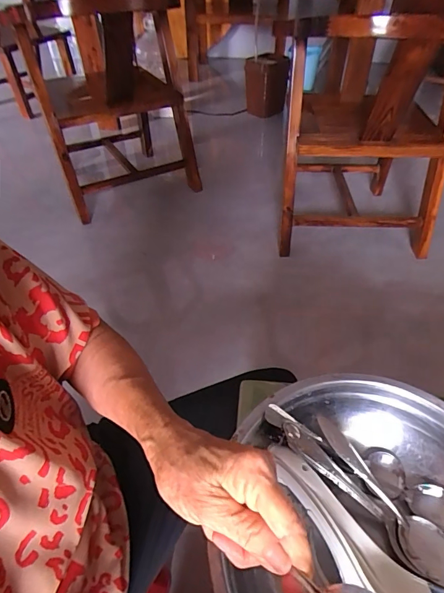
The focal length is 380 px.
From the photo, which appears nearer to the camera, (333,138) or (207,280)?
(333,138)

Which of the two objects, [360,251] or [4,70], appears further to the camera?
[4,70]

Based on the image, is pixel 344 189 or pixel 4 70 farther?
pixel 4 70

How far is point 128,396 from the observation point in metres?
0.32

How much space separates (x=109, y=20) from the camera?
1126 mm

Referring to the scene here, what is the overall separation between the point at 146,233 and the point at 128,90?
1.639ft

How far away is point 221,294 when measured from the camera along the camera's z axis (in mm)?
1286

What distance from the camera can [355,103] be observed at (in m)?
1.32

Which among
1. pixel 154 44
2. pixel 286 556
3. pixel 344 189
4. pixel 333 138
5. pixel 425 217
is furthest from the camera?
pixel 154 44

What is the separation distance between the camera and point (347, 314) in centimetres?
130.9

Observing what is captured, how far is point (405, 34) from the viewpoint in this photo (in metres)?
0.84

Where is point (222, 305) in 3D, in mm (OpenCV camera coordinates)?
(4, 27, 1265)

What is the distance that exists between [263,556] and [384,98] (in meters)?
1.10

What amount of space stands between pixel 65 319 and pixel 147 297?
1.03m

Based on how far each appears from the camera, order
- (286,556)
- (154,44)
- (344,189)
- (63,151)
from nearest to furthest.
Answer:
(286,556) < (63,151) < (344,189) < (154,44)

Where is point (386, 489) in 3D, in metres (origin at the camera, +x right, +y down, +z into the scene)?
(0.156, 0.182, 0.367)

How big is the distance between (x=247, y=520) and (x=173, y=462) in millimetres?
58

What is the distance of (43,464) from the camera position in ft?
0.95

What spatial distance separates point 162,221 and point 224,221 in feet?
0.81

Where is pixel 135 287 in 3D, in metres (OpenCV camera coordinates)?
(-0.310, -0.034, 1.389)

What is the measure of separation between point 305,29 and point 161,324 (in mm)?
972

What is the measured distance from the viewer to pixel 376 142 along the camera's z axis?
1.14m

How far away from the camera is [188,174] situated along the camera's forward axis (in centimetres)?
171.5
